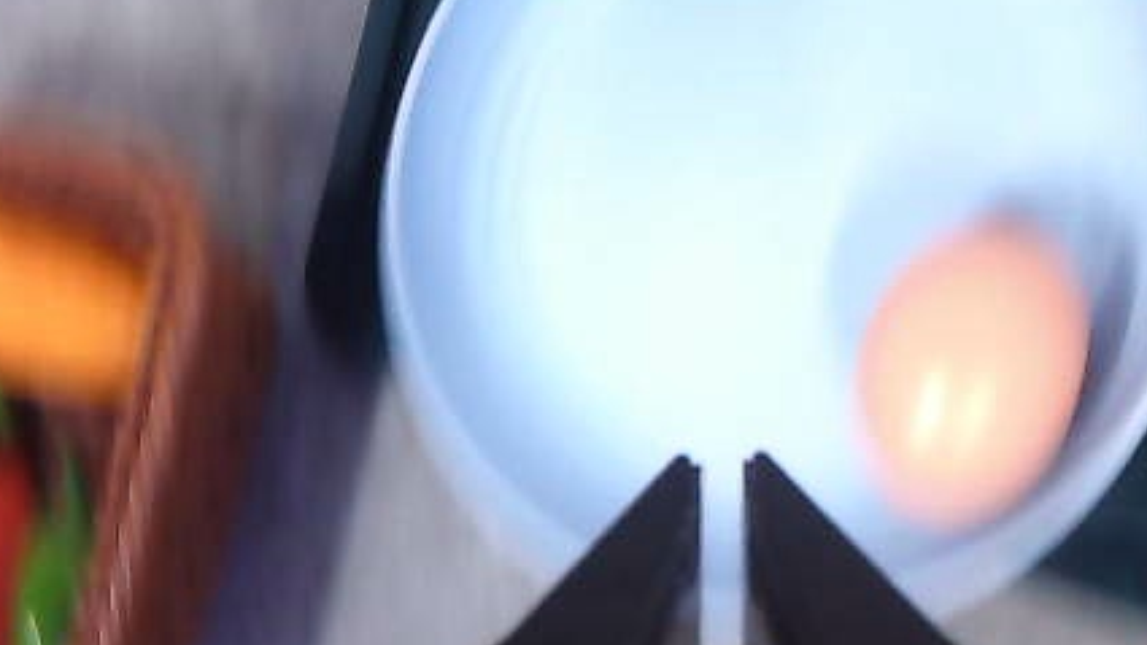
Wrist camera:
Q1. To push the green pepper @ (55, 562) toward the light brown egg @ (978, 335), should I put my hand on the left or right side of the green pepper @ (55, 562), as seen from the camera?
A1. Left

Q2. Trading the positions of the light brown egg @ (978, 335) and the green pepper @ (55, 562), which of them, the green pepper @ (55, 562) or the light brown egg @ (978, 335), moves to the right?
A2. The green pepper

